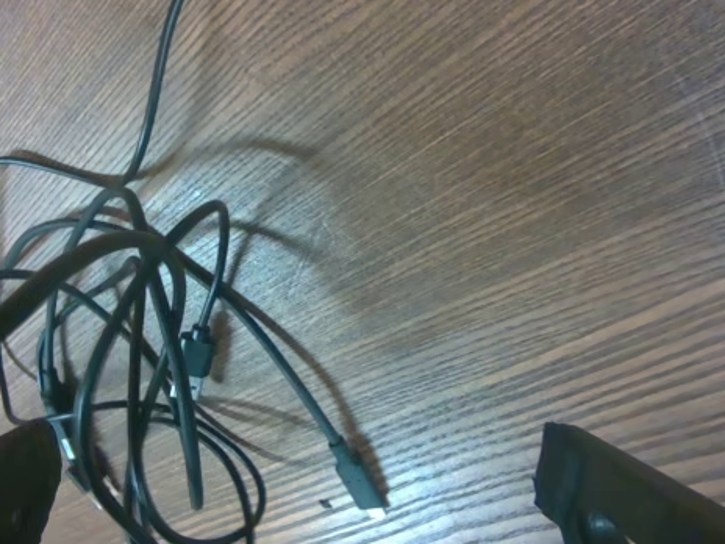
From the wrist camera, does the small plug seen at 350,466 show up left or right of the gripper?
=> right
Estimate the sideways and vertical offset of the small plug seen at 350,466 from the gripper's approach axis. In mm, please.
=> right by 18 mm / down by 87 mm
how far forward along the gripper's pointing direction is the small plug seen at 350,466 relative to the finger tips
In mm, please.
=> 78 mm
